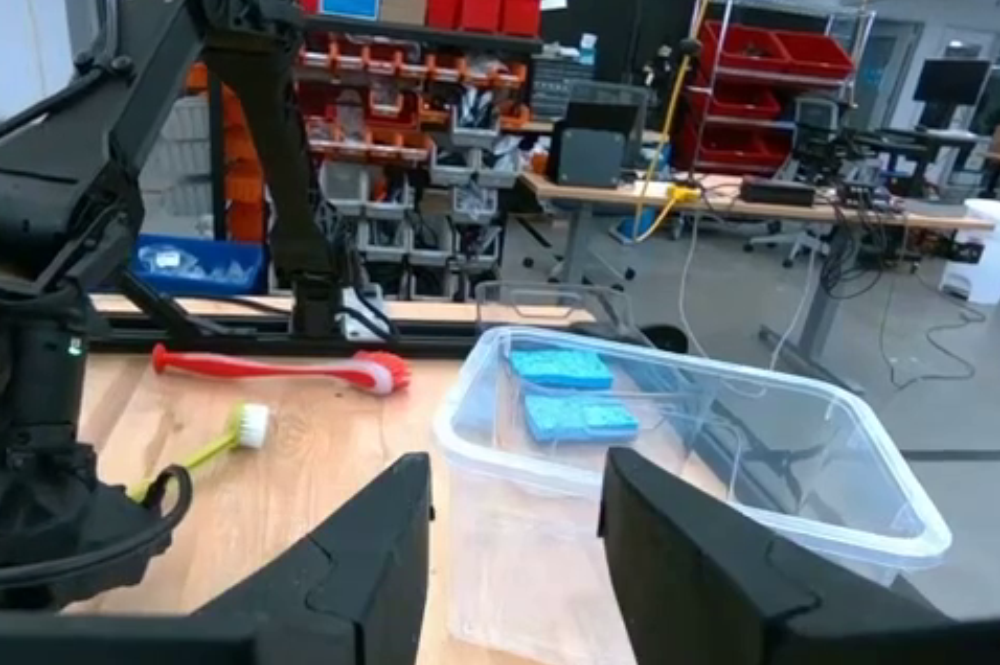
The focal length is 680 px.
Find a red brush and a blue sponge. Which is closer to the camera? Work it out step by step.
Red brush: pixel (379, 371), depth ≈ 68.2 cm
Blue sponge: pixel (570, 369), depth ≈ 49.8 cm
Compare the depths: 49.8 < 68.2
Answer: blue sponge
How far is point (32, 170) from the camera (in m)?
0.331
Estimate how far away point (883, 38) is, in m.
4.861
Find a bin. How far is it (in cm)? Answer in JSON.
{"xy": [768, 438], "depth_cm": 47.7}
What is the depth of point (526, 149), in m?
2.579
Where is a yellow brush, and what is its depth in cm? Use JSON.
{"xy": [247, 421], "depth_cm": 57.6}
